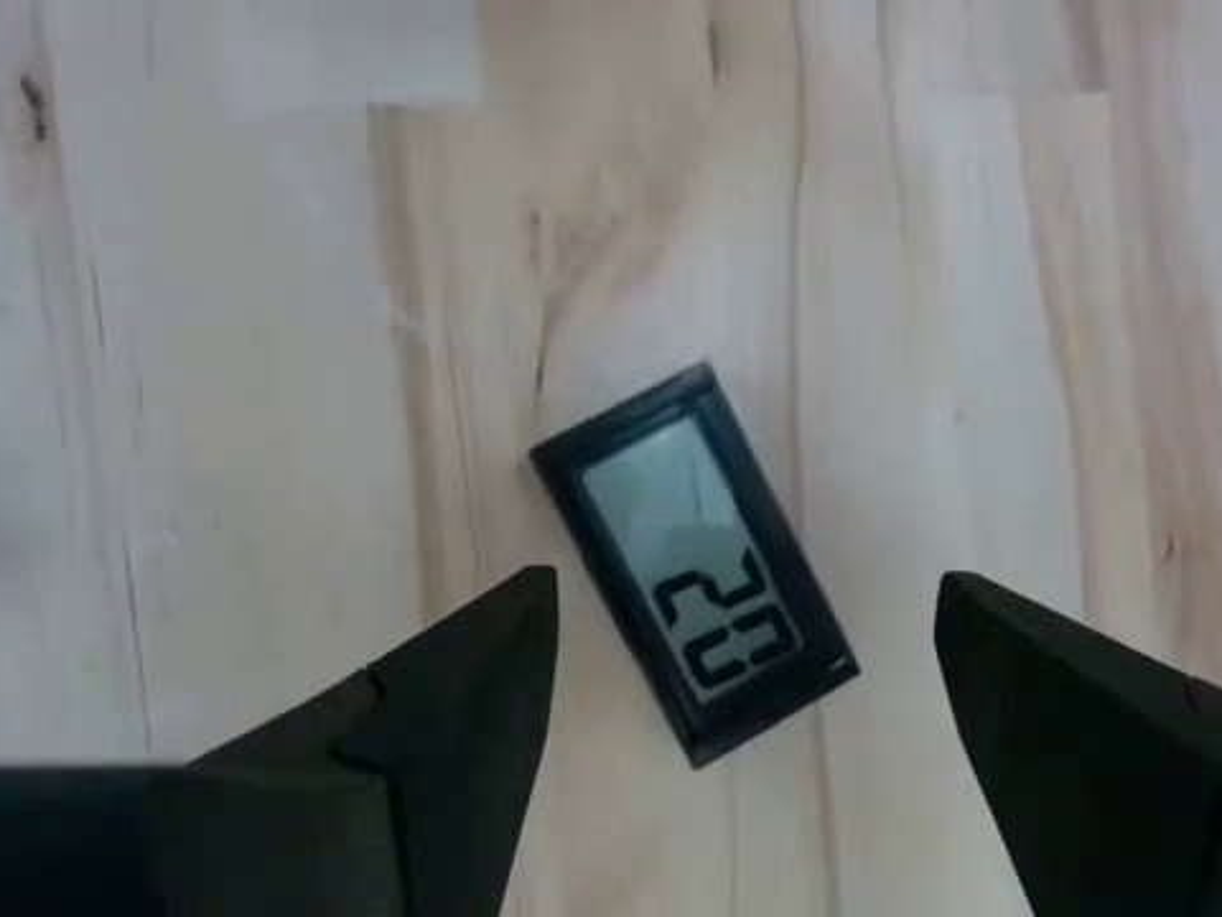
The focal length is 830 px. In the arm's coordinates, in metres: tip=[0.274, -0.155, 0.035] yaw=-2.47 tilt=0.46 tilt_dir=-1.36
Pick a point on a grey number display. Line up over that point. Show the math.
Grey number display: at (691, 566)
Going straight down, the gripper lands at: (689, 578)
Error right in the picture ≈ 0.000 m
Error up in the picture ≈ 0.002 m
Picture right, in the arm's axes = (cos(yaw), sin(yaw)) = (cos(-2.47), sin(-2.47)) = (-0.783, -0.622)
Picture up, in the arm's axes = (-sin(yaw), cos(yaw)) = (0.622, -0.783)
Move = error right × picture right + error up × picture up = 0.000 × (-0.783, -0.622) + 0.002 × (0.622, -0.783) = (0.001, -0.002) m
New position = tip + move = (0.274, -0.155) + (0.001, -0.002) = (0.275, -0.157) m
Length of the move = √(0.001² + (-0.002)²) = 0.002 m
Lined up already (within 0.02 m)? 0.002 < 0.02, so yes
